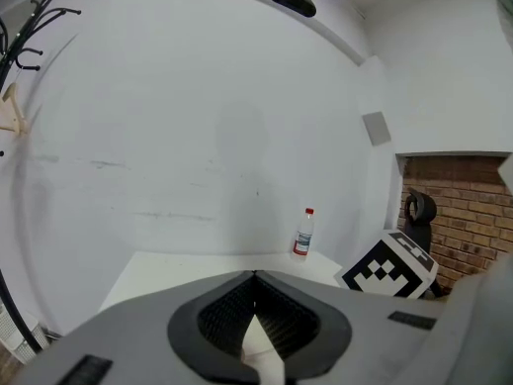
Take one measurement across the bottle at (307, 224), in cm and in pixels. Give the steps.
Real span ≈ 20.6 cm
Edges: (299, 255), (313, 208)
Span in the image = √((313 - 299)² + (255 - 208)²) = 49 px
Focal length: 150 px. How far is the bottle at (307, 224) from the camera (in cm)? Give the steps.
Depth = focal length · real span / span in the image = 150 · 20.6 / 49 = 63.1 cm
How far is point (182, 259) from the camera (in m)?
0.472
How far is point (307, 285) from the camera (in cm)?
8.0
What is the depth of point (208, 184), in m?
0.534
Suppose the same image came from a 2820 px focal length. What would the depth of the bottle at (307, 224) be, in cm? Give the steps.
Depth = focal length · real span / span in the image = 2820 · 20.6 / 49 = 1185.6 cm
